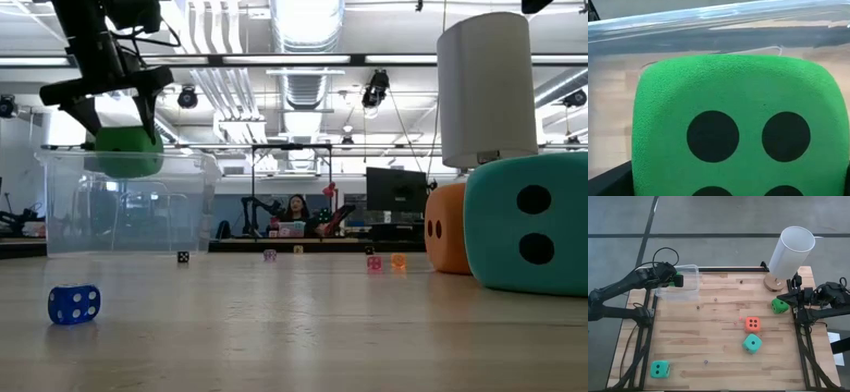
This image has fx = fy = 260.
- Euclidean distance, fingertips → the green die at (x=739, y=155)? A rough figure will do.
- Around 1 in.
